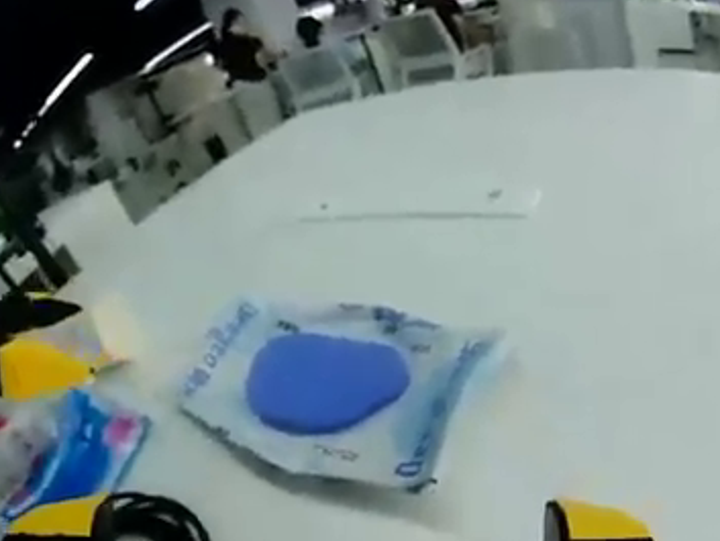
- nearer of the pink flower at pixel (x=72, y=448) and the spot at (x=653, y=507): spot at (x=653, y=507)
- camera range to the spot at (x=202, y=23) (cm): 454.4
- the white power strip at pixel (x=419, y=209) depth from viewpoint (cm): 42.1
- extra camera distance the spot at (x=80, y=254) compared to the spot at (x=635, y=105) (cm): 129.8
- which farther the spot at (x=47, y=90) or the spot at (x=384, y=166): spot at (x=47, y=90)
